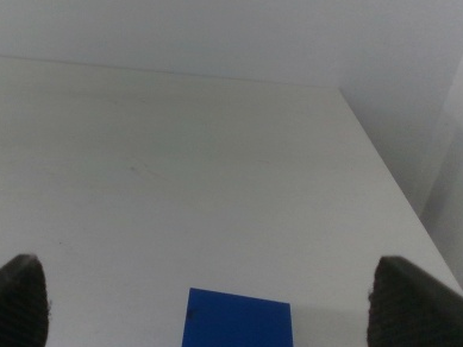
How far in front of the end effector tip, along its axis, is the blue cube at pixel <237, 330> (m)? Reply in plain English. In the gripper's forward direction, the gap from the tips to the blue cube at pixel <237, 330> measures 0.11 meters.
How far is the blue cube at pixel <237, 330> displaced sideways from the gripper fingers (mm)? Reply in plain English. The side-to-side move that centers the gripper on the blue cube at pixel <237, 330> is 18 millimeters to the right.
